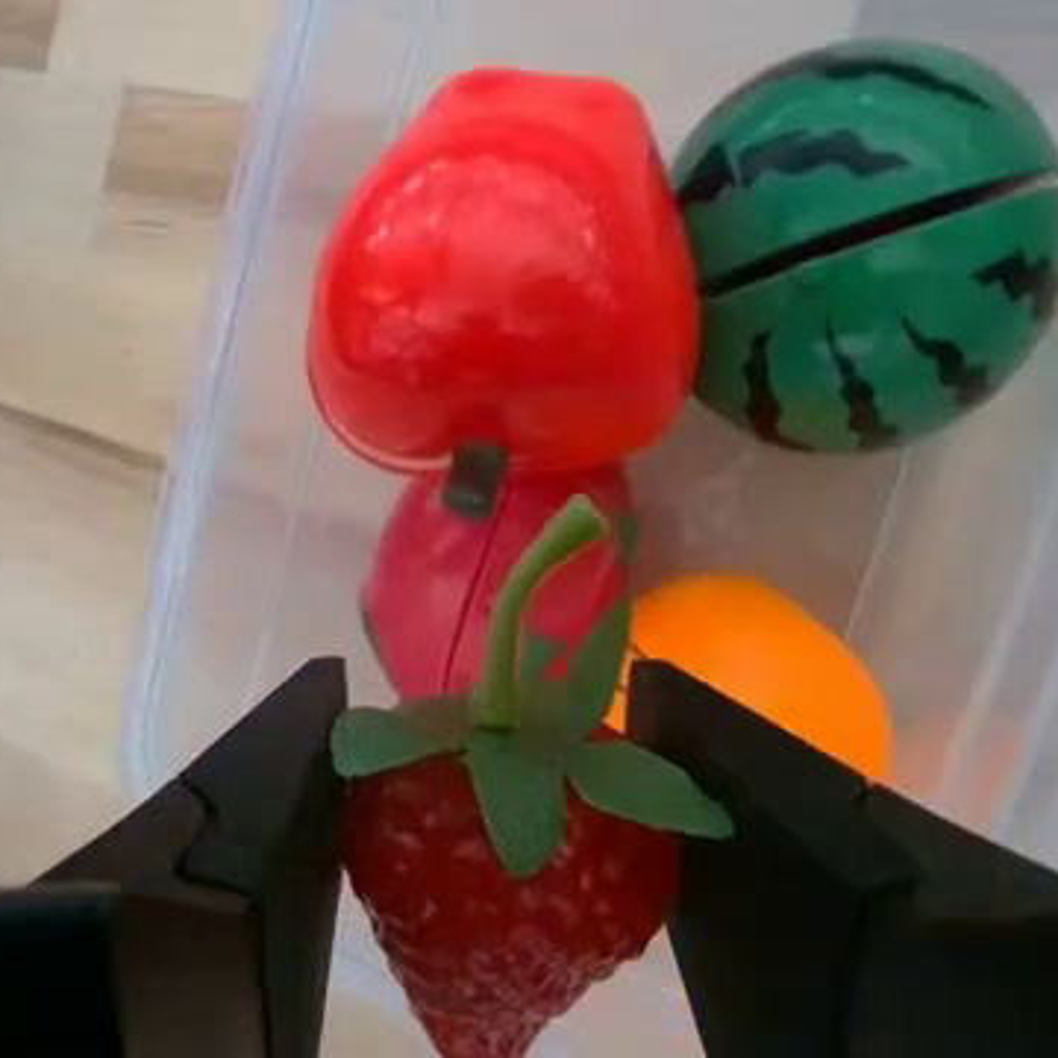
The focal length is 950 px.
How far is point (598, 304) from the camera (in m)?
0.123
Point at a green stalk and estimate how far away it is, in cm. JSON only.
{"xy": [580, 527], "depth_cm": 9.9}
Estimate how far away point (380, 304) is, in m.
0.127
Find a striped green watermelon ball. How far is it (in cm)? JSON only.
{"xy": [874, 201], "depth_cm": 12.5}
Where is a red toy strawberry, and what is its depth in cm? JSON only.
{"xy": [521, 818], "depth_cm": 8.3}
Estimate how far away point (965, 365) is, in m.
0.131
